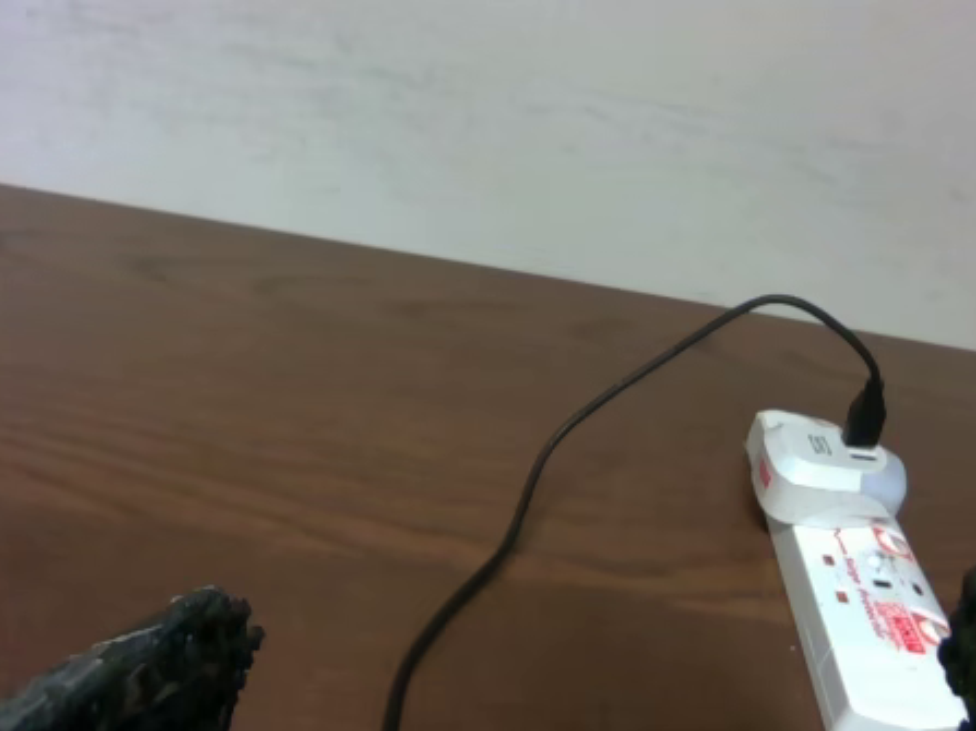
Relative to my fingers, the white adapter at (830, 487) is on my right.
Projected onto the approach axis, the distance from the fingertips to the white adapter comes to 215 mm.
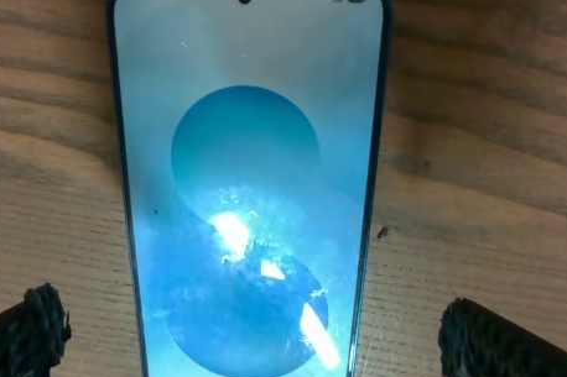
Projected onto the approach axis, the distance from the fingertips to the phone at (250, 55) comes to 40 mm.
